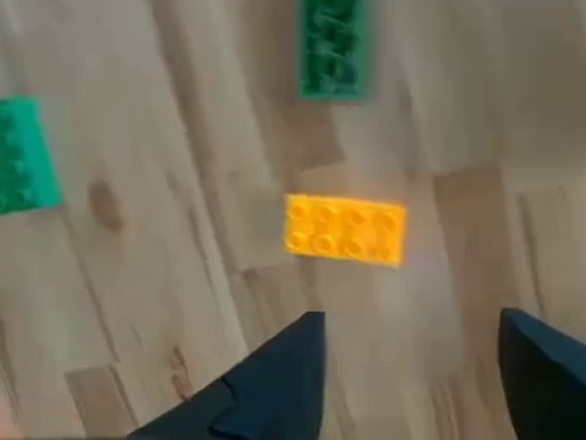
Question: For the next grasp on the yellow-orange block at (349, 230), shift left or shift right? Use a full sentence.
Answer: The lateral correction needed for the yellow-orange block at (349, 230) is to the left.

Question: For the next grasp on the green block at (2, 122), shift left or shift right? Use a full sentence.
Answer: The lateral correction needed for the green block at (2, 122) is to the left.

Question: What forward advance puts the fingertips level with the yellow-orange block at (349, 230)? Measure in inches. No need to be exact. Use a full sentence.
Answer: Projected onto the approach axis, the distance from the fingertips to the yellow-orange block at (349, 230) comes to 7 inches.

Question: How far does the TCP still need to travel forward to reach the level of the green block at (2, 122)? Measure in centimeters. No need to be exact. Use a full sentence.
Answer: Ignoring sideways offset, the green block at (2, 122) is ahead of the fingertips along the gripper's axis by 20 centimeters.

